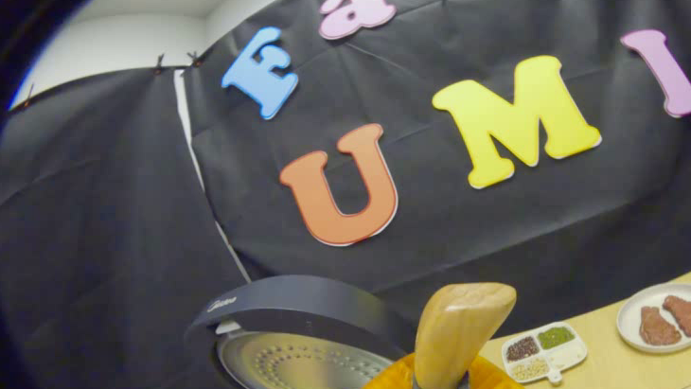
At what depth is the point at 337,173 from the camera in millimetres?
801

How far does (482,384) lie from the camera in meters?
0.08

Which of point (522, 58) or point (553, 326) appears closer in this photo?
point (553, 326)

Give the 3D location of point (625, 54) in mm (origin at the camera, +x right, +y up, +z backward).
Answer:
(680, 489, -465)

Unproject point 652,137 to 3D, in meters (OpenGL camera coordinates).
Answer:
(0.732, 0.211, -0.449)

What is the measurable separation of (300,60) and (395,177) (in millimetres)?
521

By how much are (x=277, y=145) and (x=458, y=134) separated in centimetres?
49.3

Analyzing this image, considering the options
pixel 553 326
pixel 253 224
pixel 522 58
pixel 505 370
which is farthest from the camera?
pixel 253 224

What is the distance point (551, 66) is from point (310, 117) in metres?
0.67

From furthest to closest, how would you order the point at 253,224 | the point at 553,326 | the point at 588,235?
1. the point at 253,224
2. the point at 588,235
3. the point at 553,326

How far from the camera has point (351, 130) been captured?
79.7cm

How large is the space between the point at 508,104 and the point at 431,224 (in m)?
0.40

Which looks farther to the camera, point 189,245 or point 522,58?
point 189,245

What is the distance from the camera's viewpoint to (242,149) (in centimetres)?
86.9

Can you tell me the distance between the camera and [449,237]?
0.70 m

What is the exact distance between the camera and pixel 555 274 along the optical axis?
593 mm

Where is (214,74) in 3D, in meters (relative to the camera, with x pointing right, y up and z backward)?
(-0.494, 0.484, -0.923)

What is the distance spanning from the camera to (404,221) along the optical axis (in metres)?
0.74

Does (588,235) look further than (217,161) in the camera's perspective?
No

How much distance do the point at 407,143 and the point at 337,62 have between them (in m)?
0.36

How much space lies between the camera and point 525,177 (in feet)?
2.08

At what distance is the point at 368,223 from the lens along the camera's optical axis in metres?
0.77

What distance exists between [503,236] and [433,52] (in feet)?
1.93
